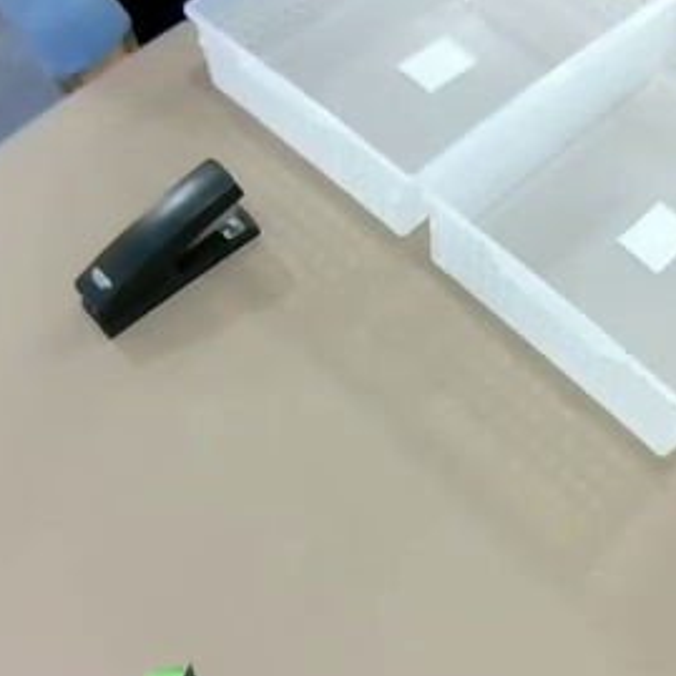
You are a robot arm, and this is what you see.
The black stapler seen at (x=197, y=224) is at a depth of 52.1 cm.
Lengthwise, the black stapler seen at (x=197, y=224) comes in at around 11.4 cm.
